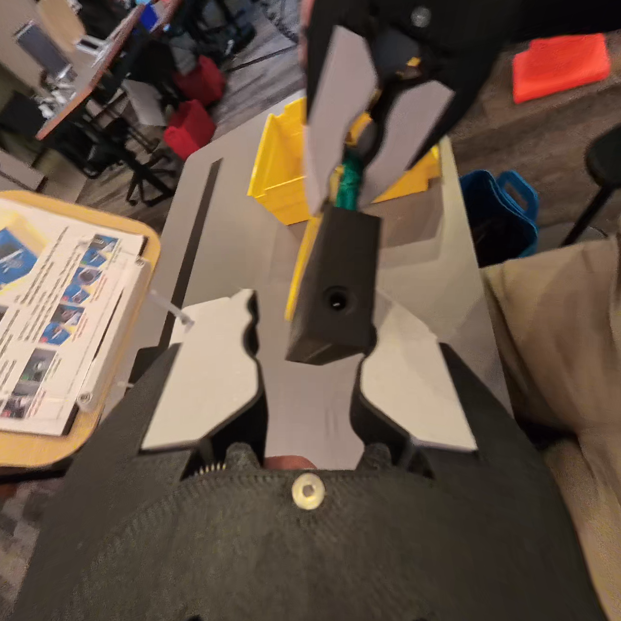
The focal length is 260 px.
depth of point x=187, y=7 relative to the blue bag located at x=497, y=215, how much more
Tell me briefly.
Around 191.3 cm, I think.

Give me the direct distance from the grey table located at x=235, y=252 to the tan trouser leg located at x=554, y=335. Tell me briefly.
Estimated: 54.6 cm.

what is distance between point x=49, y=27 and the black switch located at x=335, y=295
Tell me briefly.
approx 300.4 cm

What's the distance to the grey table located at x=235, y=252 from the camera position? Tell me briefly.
Depth: 57.7 cm.

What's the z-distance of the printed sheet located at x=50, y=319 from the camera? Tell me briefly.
Roughly 34.0 cm from the viewpoint.

